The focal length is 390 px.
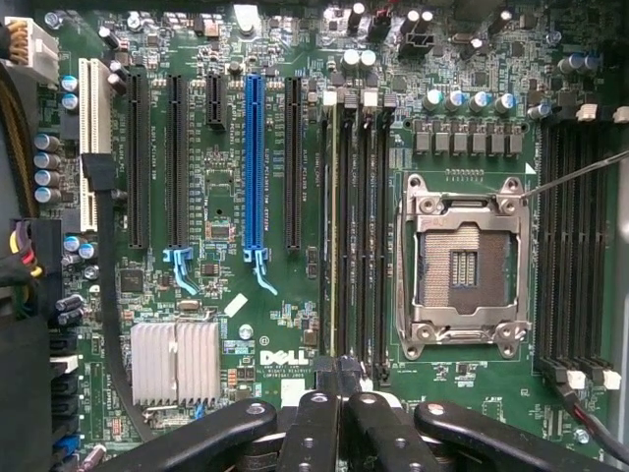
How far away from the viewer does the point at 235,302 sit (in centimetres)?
21.4

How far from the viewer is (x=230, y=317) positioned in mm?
214

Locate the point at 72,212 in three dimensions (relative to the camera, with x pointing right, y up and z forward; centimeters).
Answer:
(-12.8, 1.5, 20.4)

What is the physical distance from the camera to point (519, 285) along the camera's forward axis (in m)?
0.22

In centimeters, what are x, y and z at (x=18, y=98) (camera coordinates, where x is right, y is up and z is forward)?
(-14.4, 6.9, 18.6)

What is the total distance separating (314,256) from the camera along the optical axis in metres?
0.21

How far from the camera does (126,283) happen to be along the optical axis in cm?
21.0

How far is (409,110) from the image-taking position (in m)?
0.21

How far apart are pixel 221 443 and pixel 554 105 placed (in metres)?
0.24

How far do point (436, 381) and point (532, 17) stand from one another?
0.21 m

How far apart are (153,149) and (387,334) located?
0.16m

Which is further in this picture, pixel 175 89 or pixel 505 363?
pixel 505 363

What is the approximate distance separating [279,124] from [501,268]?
149 millimetres

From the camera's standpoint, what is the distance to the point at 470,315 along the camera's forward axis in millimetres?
216

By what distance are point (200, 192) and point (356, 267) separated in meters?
0.10

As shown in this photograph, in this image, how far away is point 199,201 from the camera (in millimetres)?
211

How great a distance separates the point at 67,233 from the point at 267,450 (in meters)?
0.17

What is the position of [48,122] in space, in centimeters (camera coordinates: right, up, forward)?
(-14.2, 6.4, 20.5)

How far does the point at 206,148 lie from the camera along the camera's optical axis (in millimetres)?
210
